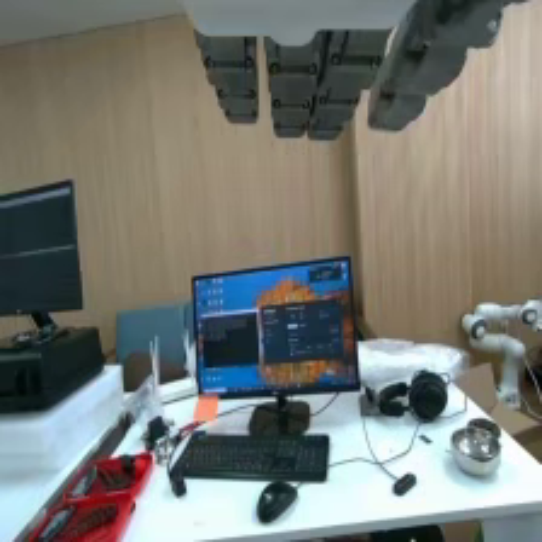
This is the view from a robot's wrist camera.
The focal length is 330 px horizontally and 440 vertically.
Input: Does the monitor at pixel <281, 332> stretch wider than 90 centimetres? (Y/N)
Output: N
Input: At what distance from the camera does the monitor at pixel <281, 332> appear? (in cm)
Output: About 109.2 centimetres
